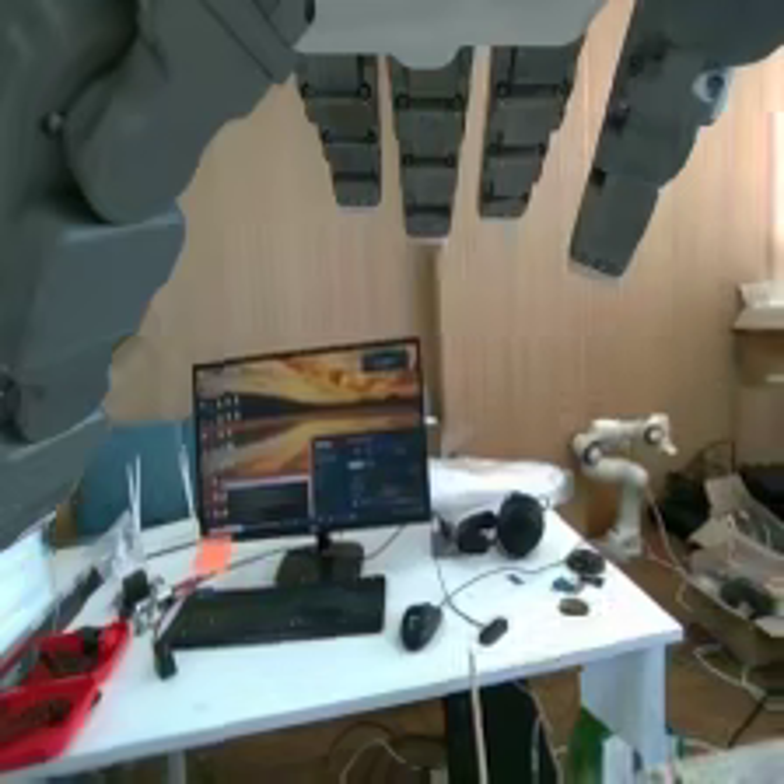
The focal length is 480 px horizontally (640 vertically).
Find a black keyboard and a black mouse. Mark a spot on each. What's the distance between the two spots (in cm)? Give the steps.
Black keyboard: at (281, 610), depth ≈ 96.0 cm
Black mouse: at (418, 624), depth ≈ 84.9 cm
Offset in the image plane ≈ 27.0 cm
Depth offset = 96.0 − 84.9 = 11.1 cm
Distance = √(offset in the image plane² + depth offset²) = √(27.0² + 11.1²) = 29.2 cm
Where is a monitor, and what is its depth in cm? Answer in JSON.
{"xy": [313, 411], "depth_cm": 110.3}
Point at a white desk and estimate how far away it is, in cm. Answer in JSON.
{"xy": [334, 670], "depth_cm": 81.4}
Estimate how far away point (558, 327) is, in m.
2.668
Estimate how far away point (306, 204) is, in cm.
260.9
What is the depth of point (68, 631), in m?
0.941
